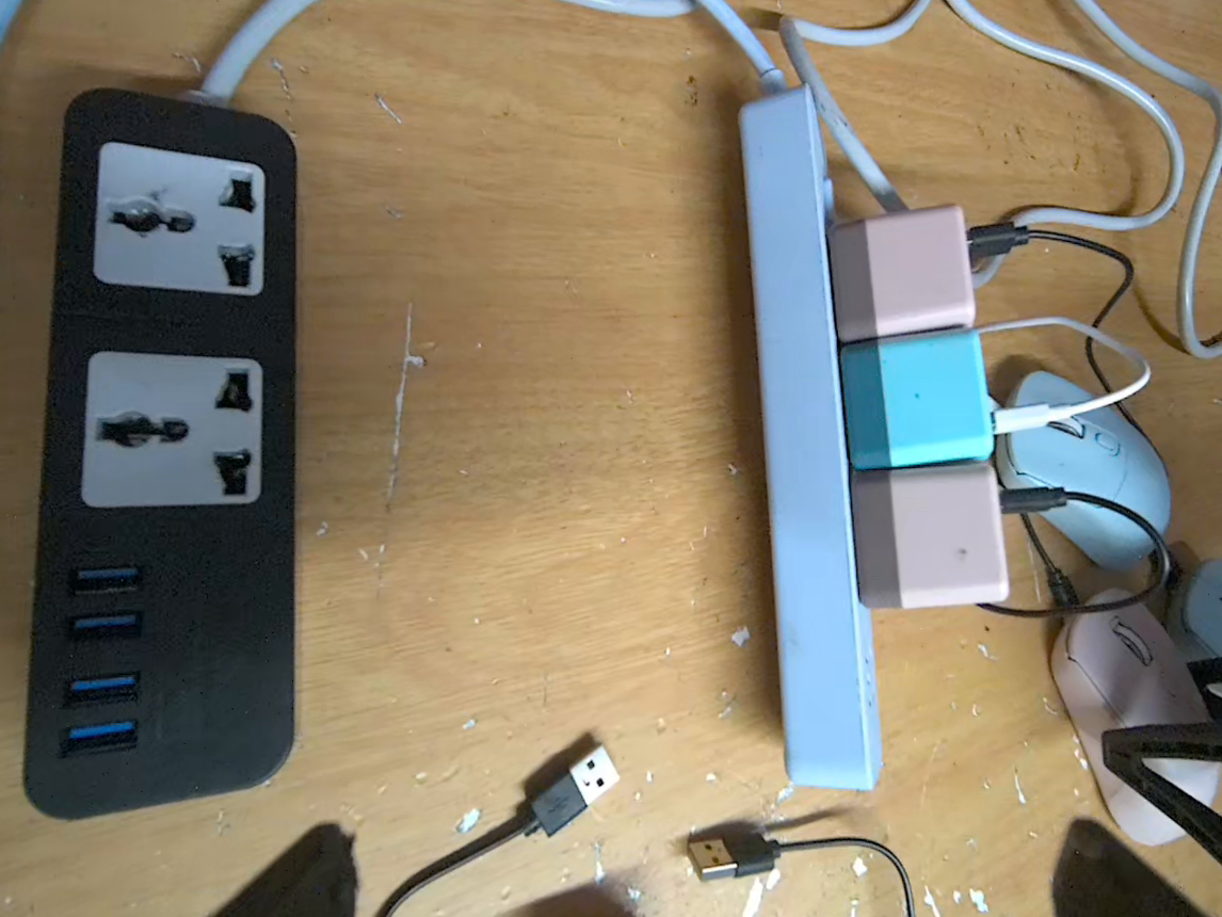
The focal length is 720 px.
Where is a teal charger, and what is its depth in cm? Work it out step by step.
Pixel: (916, 399)
Endpoints: (845, 409), (987, 392)
Size in the image = √((987 - 845)² + (409 - 392)²) = 143 px
Real size ≈ 4.4 cm
Depth = focal length × real size / size in the image = 720 × 4.4 / 143 = 22.2 cm
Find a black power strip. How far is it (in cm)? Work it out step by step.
Pixel: (162, 585)
Endpoints: (156, 803), (190, 104)
Size in the image = √((190 - 156)² + (803 - 104)²) = 700 px
Real size ≈ 15.3 cm
Depth = focal length × real size / size in the image = 720 × 15.3 / 700 = 15.7 cm
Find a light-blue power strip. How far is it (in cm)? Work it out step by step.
Pixel: (824, 621)
Endpoints: (784, 91), (836, 787)
Size in the image = √((836 - 784)² + (787 - 91)²) = 698 px
Real size ≈ 21.9 cm
Depth = focal length × real size / size in the image = 720 × 21.9 / 698 = 22.6 cm
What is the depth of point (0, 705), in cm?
16.4
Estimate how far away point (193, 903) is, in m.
0.17
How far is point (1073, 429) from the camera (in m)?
0.32
